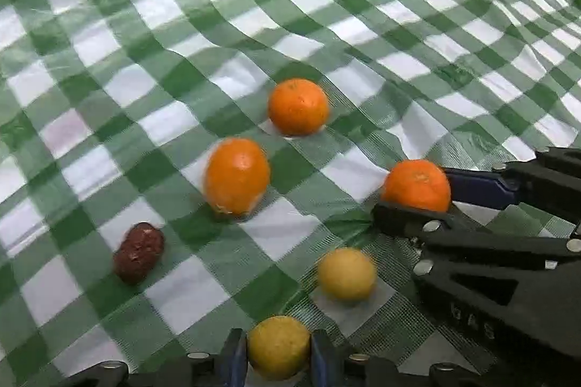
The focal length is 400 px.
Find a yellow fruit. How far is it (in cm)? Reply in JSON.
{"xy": [279, 348], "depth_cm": 13.6}
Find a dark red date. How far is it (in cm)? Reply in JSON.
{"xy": [139, 252], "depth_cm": 18.6}
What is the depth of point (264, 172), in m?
0.20
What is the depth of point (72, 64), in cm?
25.9
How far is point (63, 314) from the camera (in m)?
0.18
